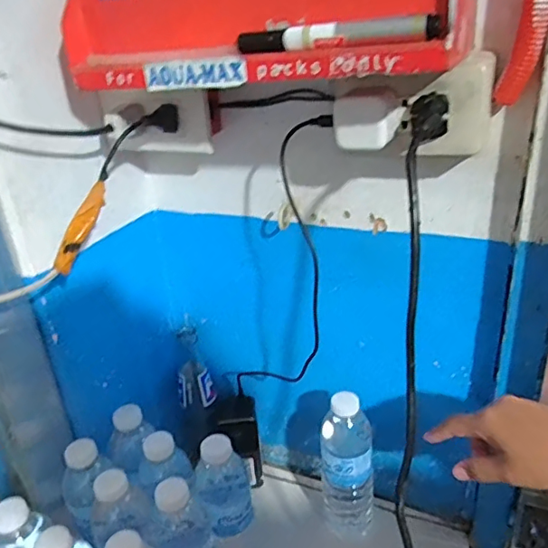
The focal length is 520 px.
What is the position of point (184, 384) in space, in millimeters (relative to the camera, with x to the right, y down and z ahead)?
(-120, 147, 691)

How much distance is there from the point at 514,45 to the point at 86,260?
443 mm

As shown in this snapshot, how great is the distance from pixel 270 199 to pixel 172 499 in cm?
31.7

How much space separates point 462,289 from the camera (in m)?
0.534

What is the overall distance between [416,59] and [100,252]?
1.281ft

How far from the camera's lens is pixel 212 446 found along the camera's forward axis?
1.753 feet

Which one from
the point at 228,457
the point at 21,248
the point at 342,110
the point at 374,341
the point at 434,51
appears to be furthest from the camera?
the point at 374,341

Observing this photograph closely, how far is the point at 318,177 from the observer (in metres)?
0.537

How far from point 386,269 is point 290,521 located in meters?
0.378

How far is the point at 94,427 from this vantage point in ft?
1.889

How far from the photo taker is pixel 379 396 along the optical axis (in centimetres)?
63.7

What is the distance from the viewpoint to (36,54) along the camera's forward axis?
46.1cm

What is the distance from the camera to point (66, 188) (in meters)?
0.507

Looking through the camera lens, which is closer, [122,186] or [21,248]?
[21,248]

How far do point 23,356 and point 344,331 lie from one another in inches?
13.77

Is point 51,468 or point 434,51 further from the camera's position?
point 51,468

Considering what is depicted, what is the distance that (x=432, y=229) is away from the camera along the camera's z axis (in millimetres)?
515

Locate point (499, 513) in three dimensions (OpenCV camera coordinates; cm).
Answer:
(26.7, 28.3, 61.4)

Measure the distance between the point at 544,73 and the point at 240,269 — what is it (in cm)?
36.6

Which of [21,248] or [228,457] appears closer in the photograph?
[21,248]

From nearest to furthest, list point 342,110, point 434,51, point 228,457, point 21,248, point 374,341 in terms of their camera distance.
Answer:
point 434,51 < point 342,110 < point 21,248 < point 228,457 < point 374,341

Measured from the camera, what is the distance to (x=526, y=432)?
0.415 meters

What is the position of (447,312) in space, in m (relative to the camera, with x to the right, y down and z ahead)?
(0.182, 0.041, 0.552)
